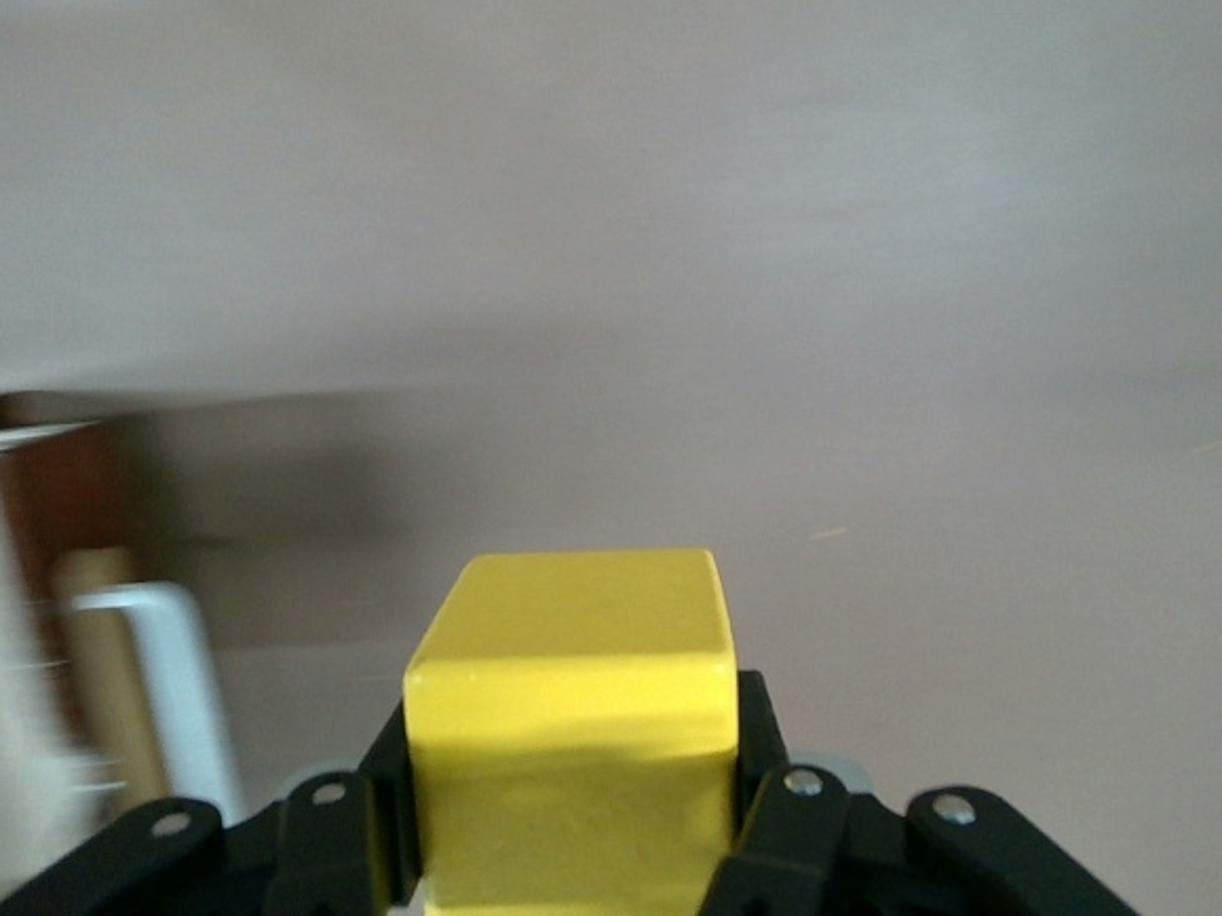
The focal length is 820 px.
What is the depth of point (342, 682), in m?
0.56
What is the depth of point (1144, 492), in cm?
52.5
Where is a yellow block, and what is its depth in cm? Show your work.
Pixel: (568, 684)
Edge pixels: (408, 733), (735, 733)
Size in the image = 735 - 408 = 327 px
Actual size ≈ 5.1 cm
Distance from the camera = focal length × actual size / size in the image = 820 × 5.1 / 327 = 12.8 cm
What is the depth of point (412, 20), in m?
0.48
